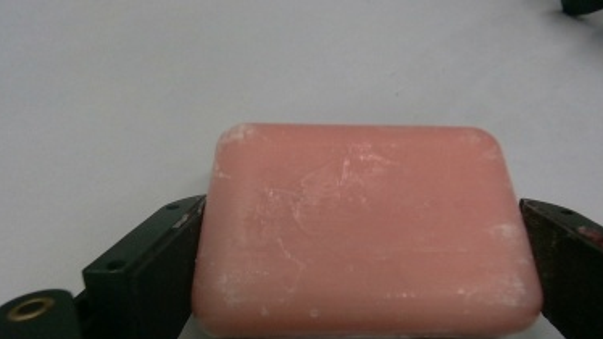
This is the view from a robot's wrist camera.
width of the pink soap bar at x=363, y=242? approx. 4.9 centimeters
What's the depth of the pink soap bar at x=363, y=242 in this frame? approx. 7.5 centimeters
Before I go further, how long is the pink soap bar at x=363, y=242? approx. 7.2 centimeters
